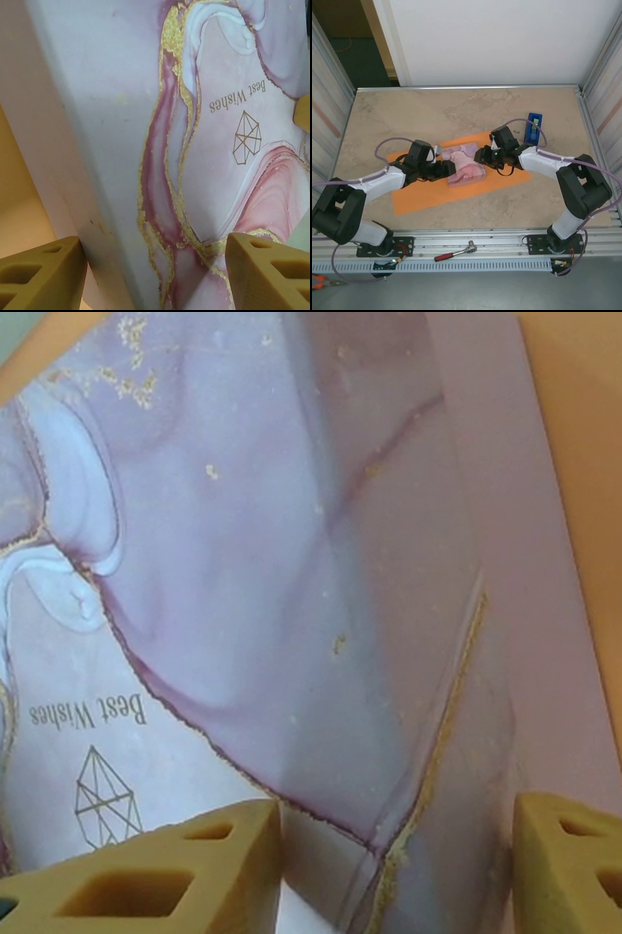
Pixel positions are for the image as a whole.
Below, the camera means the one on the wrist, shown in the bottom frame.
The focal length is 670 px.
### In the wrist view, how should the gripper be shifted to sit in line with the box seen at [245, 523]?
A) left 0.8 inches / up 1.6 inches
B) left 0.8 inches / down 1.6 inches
A

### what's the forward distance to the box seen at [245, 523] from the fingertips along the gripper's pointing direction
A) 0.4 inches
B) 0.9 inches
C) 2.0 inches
A

